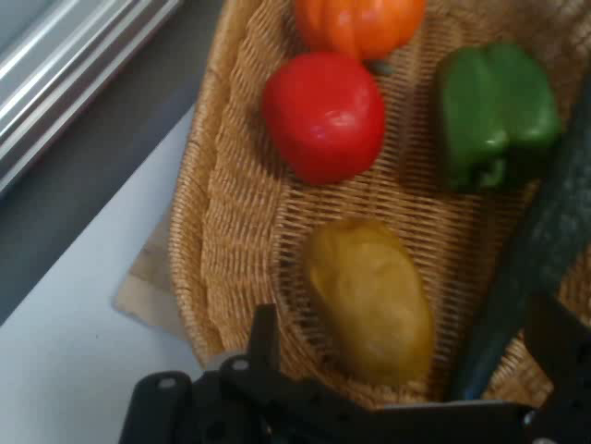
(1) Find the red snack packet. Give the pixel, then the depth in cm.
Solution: Not in frame
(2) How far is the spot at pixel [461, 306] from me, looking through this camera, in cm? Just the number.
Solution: 33.2
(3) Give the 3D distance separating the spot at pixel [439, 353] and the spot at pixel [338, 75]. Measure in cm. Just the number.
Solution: 17.0
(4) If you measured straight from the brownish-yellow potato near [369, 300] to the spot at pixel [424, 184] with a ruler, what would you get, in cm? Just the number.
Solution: 11.3
